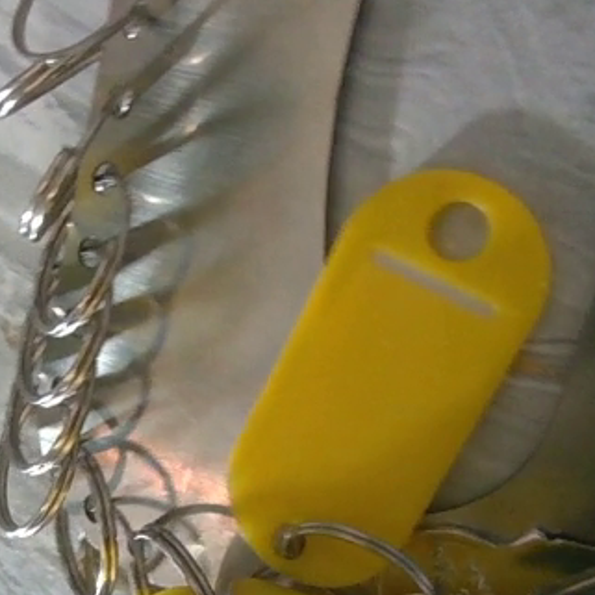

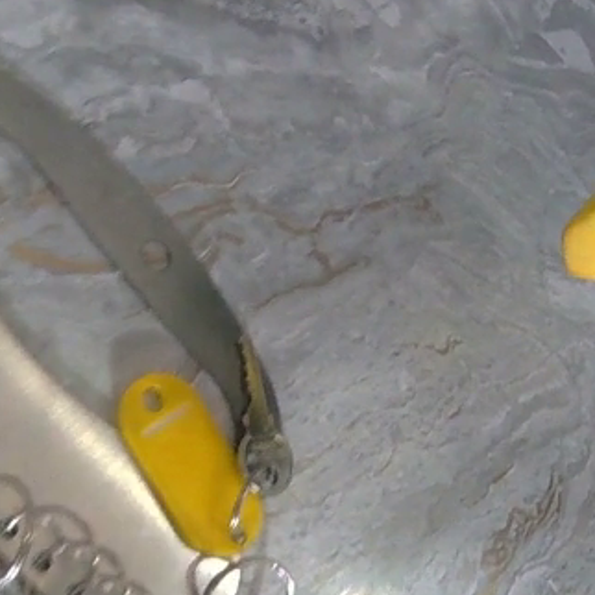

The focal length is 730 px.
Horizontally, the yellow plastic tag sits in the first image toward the right.
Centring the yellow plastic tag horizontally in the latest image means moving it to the right.
